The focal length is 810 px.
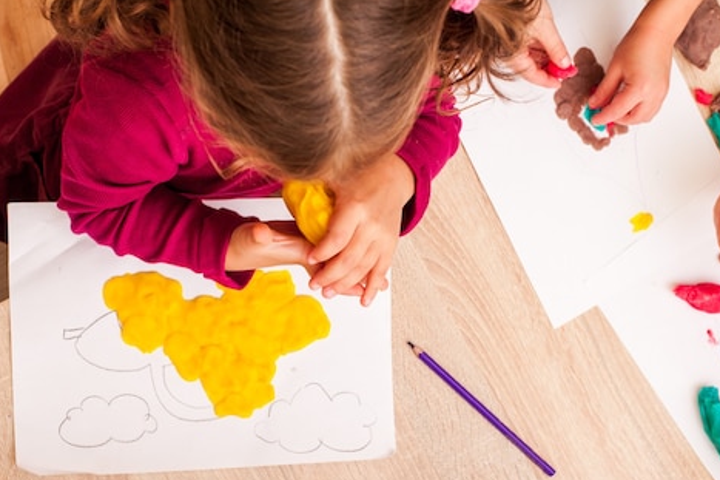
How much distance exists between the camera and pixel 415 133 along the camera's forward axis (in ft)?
2.27

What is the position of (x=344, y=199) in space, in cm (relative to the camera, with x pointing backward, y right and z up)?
(-64, -1, 3)

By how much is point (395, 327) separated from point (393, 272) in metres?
0.05

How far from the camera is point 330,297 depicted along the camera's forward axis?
69cm

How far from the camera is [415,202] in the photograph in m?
0.69

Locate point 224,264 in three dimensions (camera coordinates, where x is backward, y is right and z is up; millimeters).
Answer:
(-658, -110, -20)

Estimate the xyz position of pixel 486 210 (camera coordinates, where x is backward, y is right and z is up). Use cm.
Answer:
(-72, 11, 3)

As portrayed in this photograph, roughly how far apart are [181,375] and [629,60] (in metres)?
0.48

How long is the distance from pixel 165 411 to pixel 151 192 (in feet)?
0.61

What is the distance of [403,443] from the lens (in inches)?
27.3

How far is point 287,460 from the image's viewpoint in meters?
0.68

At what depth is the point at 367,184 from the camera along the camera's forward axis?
661 mm

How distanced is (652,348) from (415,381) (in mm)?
216

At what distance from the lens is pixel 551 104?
2.44ft

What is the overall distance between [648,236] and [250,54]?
44cm

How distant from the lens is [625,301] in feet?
2.40

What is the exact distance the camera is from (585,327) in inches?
28.5

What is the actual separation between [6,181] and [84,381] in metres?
0.23
